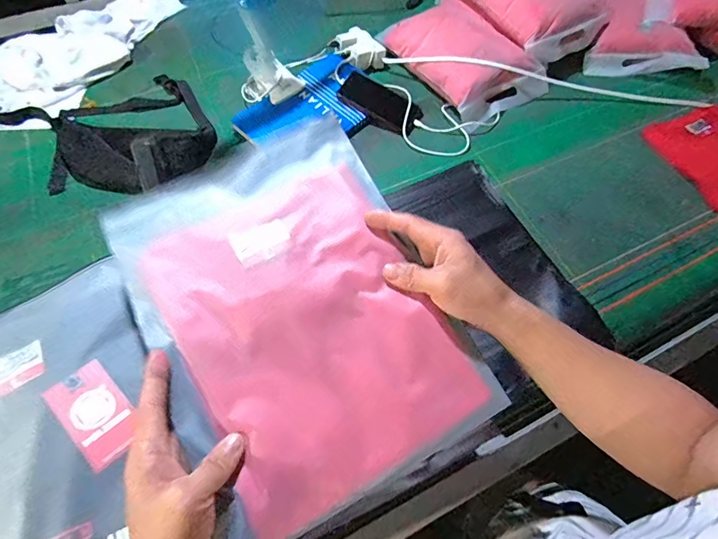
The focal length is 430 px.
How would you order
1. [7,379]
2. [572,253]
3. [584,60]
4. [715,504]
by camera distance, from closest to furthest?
[715,504], [7,379], [572,253], [584,60]

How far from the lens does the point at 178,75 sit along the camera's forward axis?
0.936 m

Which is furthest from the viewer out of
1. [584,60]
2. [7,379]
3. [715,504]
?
[584,60]

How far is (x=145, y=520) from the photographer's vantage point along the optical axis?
0.295 meters

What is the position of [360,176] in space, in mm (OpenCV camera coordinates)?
(1, -98, 449)

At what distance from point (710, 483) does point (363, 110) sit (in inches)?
29.62

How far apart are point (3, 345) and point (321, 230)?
323mm

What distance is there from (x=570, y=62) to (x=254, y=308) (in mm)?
936

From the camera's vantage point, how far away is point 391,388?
37.5 centimetres

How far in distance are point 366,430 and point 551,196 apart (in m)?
0.578

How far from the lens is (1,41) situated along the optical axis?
36.34 inches

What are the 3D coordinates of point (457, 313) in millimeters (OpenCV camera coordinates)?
(88, 39, 385)

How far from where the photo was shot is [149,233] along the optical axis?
0.414m

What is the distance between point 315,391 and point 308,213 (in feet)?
0.556

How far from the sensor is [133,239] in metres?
0.413

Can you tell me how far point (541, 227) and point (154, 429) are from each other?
65.4 cm

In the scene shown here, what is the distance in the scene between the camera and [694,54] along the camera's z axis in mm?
904

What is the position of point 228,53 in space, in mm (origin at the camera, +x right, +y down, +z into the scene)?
(-291, -482, 951)

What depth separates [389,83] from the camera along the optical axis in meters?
0.880

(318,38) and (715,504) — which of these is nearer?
(715,504)

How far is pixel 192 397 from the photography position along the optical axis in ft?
1.161

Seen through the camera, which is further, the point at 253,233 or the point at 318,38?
the point at 318,38
